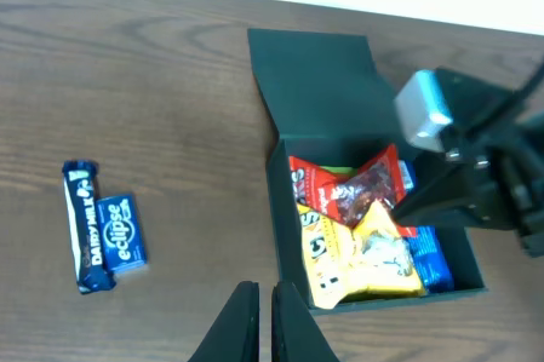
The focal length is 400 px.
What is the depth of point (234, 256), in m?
0.447
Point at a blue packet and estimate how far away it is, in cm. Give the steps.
Pixel: (124, 254)
Endpoints: (115, 196), (127, 269)
Size in pixels = √((127 − 115)² + (269 − 196)²) = 74 px
Actual size ≈ 7.9 cm
Depth = focal length × actual size / size in pixels = 400 × 7.9 / 74 = 42.7 cm
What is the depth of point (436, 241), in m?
0.448
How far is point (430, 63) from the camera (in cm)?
65.5
